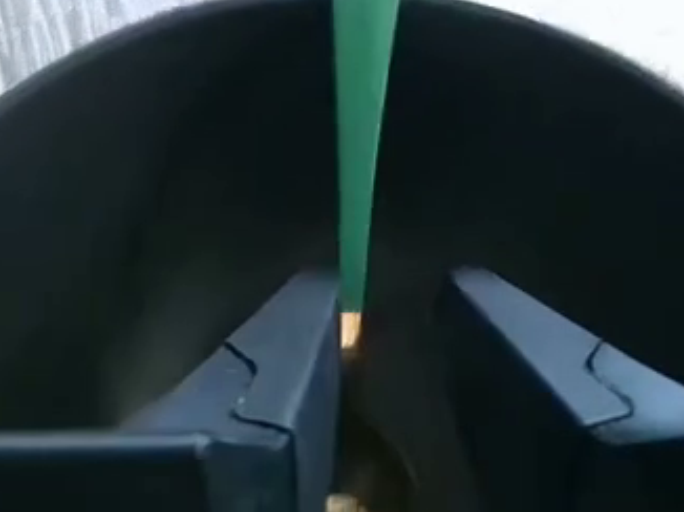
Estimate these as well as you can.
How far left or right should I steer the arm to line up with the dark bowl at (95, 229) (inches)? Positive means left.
+2.1
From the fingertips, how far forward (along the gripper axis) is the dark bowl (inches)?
0.7
